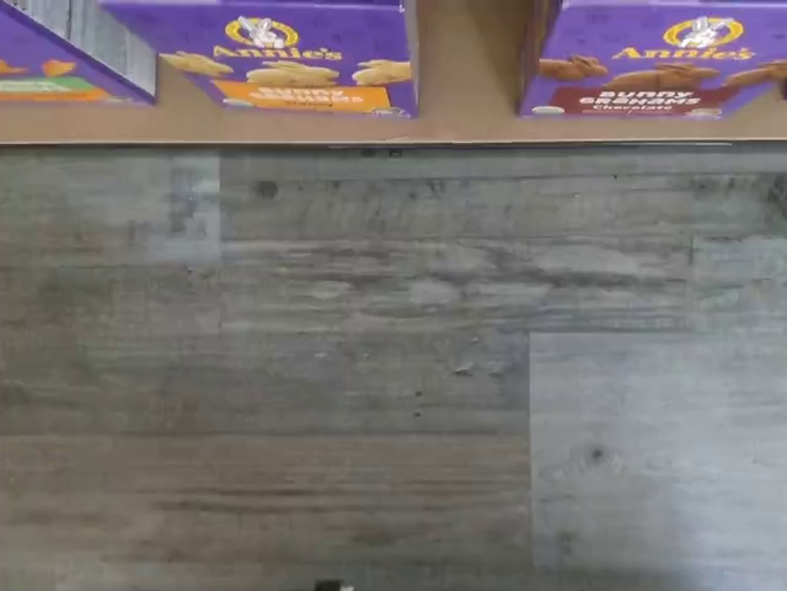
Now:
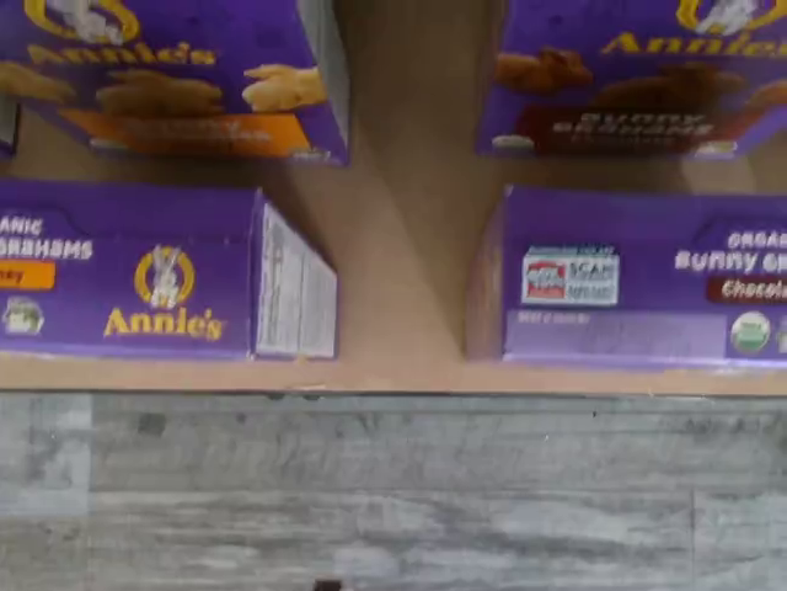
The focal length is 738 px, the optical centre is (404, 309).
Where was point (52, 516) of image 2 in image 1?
[192, 260]
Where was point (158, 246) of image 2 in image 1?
out of view
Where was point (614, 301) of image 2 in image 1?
out of view
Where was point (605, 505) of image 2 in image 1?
[622, 247]
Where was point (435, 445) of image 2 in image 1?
[489, 203]
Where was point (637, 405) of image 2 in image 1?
[650, 169]
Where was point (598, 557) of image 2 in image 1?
[615, 286]
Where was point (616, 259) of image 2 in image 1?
out of view
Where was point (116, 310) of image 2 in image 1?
out of view
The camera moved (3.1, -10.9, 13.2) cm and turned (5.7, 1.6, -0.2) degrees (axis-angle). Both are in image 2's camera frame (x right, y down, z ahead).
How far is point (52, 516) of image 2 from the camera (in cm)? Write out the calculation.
Match in image 1: (192, 260)
Lens distortion: small
Without the rotation = (192, 260) rotated by (-5.7, -1.6, 0.2) degrees = (170, 333)
Disparity in y = 333 - 516 = -183 px
Pixels from centre = 333 - 309 = 24 px
Depth = (focal length * move down - pixels from centre * move ahead) / disparity = (738 * (-10.9) - 24 * 13.2) / (-183) = (-8044.2 - 316.8) / (-183) = -8361 / (-183) = 45.7 cm
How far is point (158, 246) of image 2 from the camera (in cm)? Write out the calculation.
Match in image 1: out of view, so can't triangulate
Depth ≈ 20.0 cm
